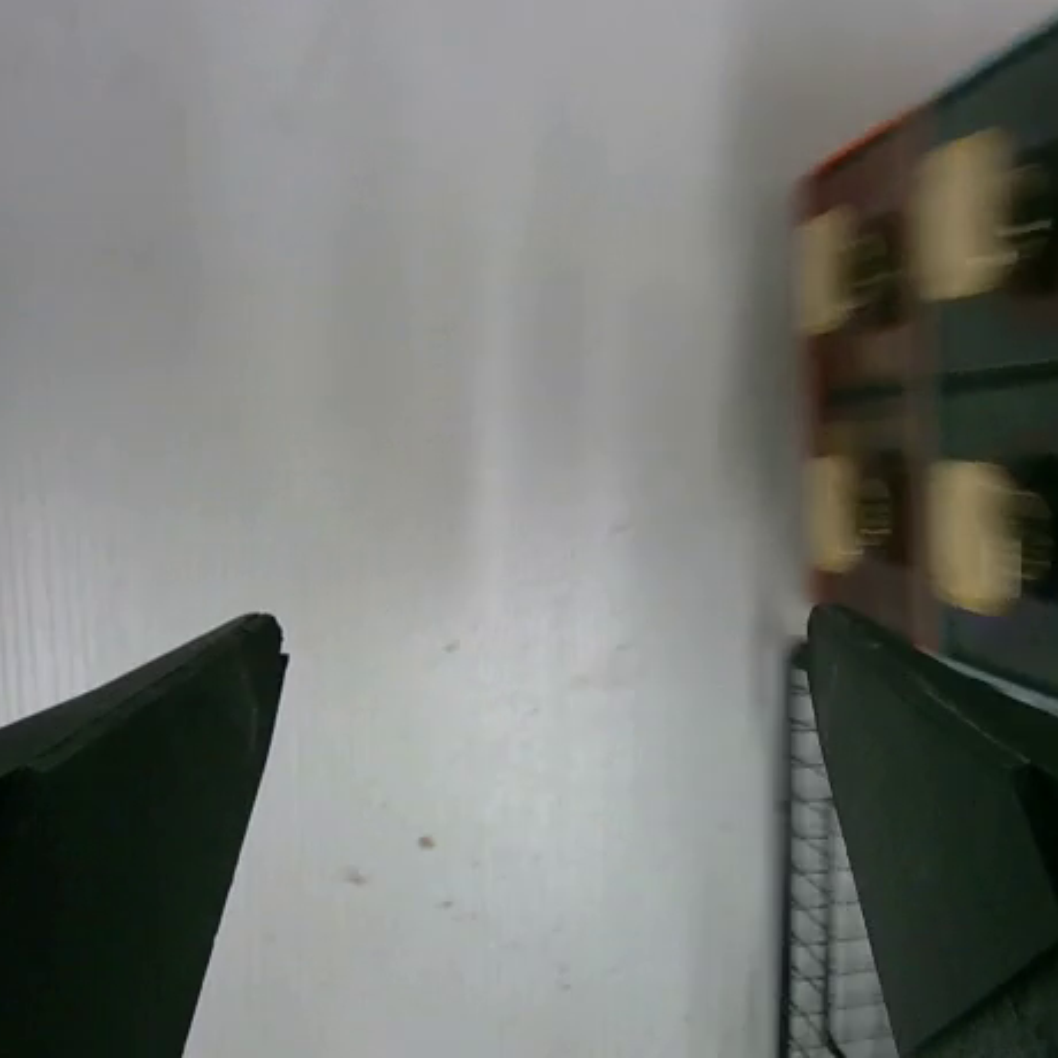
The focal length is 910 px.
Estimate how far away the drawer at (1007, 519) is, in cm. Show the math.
Physical size ~ 7.5 cm
Opposite edges: (1002, 386), (1014, 680)
Apparent size = sqrt((1014 - 1002)**2 + (680 - 386)**2) = 294 px
Distance = focal length * physical size / apparent size = 910 * 7.5 / 294 = 23.2 cm
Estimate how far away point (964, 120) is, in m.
0.23
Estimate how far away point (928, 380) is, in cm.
26.1
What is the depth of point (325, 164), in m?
0.29
